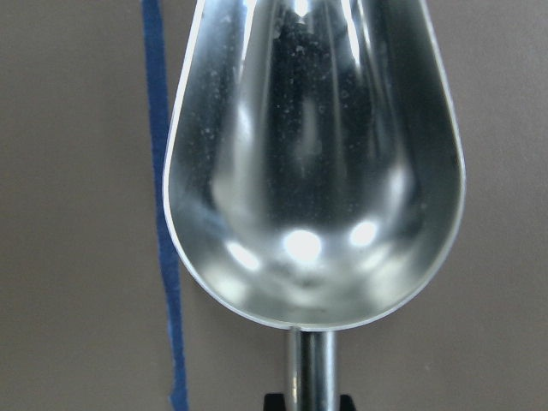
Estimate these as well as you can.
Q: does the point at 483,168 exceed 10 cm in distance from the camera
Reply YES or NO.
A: YES
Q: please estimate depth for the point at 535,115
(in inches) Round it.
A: About 7 in from the camera.
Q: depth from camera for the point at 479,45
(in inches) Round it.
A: That's 7 in.
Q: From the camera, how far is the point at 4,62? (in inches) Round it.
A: Maybe 8 in.
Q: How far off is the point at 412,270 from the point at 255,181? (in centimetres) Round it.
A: Best guess: 8 cm.
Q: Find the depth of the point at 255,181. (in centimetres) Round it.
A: Maybe 17 cm.
